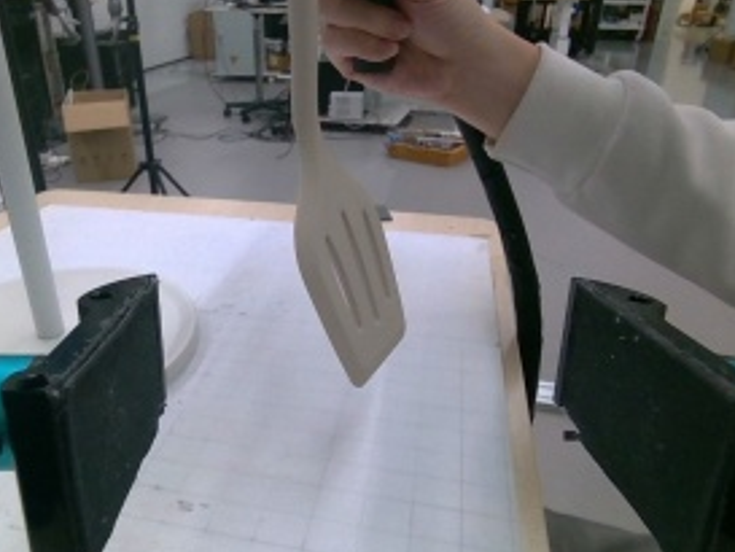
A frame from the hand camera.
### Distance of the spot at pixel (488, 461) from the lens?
approx. 1.1 feet

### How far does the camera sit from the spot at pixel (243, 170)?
approx. 9.2 feet

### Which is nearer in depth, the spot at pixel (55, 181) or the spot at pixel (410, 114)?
the spot at pixel (55, 181)

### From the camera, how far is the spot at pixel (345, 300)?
approx. 0.9 feet

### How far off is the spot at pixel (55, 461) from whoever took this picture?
approx. 0.2 feet

